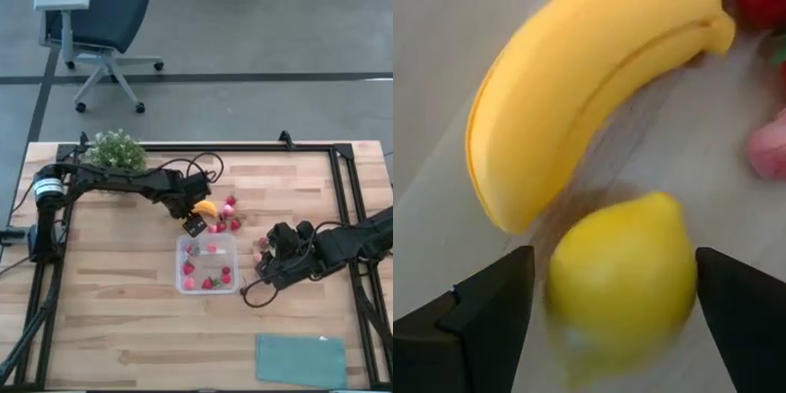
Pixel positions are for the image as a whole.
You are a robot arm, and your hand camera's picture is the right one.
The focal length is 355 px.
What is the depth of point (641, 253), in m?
0.094
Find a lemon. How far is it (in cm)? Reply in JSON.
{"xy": [624, 280], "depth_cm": 9.3}
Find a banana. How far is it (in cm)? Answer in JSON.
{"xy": [572, 92], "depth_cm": 9.2}
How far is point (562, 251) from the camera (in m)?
0.100
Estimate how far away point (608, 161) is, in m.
0.124
